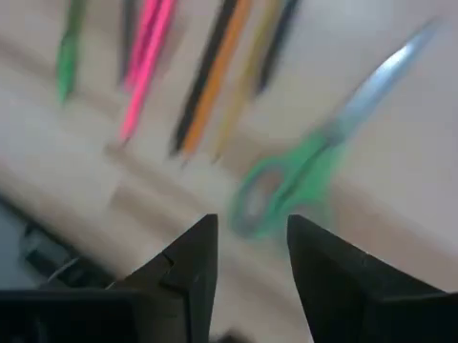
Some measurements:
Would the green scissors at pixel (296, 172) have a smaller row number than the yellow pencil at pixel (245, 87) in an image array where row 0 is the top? no
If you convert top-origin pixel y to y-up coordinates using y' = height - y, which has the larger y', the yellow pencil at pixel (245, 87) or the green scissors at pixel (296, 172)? the yellow pencil
